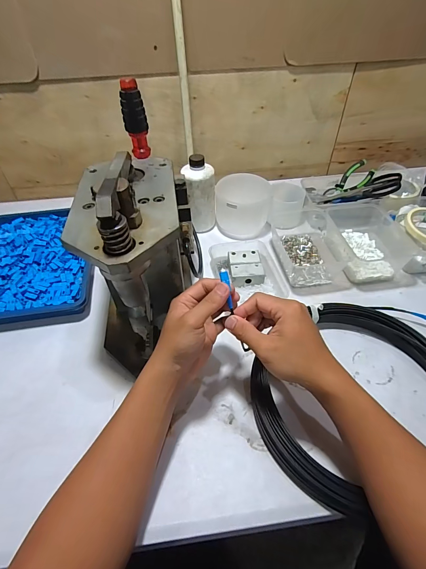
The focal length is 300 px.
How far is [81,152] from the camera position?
32.80 inches

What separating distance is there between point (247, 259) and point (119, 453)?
39.4cm

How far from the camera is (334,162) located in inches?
38.44

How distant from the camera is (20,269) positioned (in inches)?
23.52

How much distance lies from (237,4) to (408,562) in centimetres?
96.6

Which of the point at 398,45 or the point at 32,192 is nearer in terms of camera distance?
the point at 398,45

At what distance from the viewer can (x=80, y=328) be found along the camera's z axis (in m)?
0.52

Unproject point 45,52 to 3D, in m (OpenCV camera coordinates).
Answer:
(-0.381, -0.525, 0.674)

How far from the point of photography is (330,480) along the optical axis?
13.06 inches

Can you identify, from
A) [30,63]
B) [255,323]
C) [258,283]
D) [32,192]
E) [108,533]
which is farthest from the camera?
[32,192]

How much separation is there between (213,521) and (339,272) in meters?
0.46

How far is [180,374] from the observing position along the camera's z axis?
1.135ft

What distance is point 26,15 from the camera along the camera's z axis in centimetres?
62.5

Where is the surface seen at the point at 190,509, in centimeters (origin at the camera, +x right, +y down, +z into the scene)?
(-2.5, 25.2, 33.3)

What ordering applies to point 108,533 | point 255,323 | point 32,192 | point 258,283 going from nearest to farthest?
point 108,533 → point 255,323 → point 258,283 → point 32,192

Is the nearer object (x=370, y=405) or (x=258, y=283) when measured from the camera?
(x=370, y=405)

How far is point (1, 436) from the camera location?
1.299 ft

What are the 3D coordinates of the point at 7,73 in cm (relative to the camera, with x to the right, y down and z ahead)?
(-47.3, -48.7, 68.4)

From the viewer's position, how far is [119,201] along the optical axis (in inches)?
12.36

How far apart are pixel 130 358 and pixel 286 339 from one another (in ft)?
0.83

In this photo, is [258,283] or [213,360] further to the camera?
[258,283]

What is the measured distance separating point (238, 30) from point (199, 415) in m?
0.83

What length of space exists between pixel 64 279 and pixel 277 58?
73.5 centimetres
